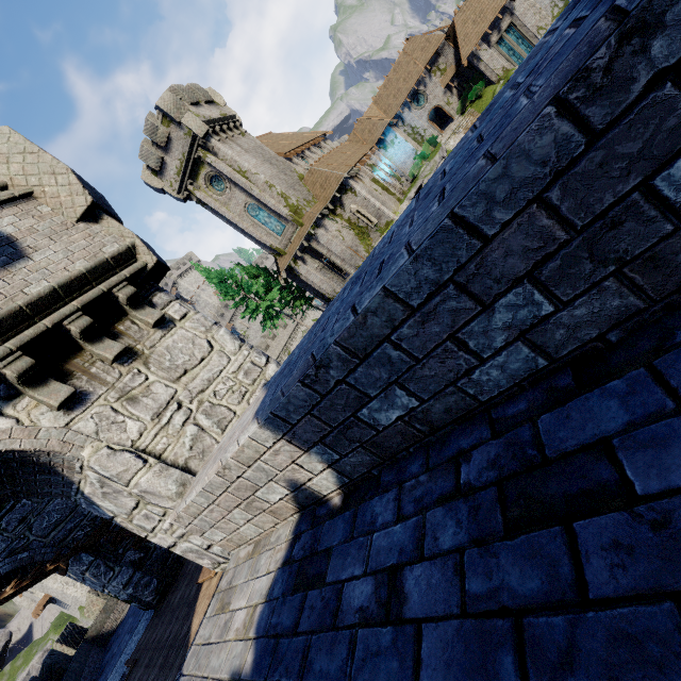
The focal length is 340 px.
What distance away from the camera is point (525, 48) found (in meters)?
32.8

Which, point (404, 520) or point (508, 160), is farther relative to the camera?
point (404, 520)

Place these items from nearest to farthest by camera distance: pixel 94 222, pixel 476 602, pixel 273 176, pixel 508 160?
pixel 508 160
pixel 476 602
pixel 94 222
pixel 273 176

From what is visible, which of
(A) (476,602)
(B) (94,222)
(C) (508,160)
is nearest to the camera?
(C) (508,160)

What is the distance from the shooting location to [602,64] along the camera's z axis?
3.50 feet

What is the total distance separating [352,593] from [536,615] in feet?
4.24

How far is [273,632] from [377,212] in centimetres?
3120

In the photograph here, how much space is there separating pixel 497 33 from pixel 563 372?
4474 centimetres

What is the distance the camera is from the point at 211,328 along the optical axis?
6.99 metres

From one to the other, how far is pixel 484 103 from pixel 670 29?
1702 inches

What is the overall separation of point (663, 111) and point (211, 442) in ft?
19.8

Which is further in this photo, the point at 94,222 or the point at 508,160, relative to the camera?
the point at 94,222

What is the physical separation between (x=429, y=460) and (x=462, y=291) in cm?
122

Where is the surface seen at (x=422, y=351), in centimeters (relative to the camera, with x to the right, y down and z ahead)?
(46, 6, 191)

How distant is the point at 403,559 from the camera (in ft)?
6.38

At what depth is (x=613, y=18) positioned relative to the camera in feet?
3.36

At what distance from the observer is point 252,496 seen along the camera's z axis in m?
3.56

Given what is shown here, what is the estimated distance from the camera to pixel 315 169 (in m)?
30.6

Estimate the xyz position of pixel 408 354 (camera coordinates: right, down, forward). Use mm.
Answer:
(386, 82, 1945)

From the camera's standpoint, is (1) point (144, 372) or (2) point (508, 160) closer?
(2) point (508, 160)

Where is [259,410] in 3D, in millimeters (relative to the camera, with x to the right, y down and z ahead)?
(-702, 601, 2936)

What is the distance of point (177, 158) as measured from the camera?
92.3 ft

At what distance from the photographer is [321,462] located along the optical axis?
9.34 feet
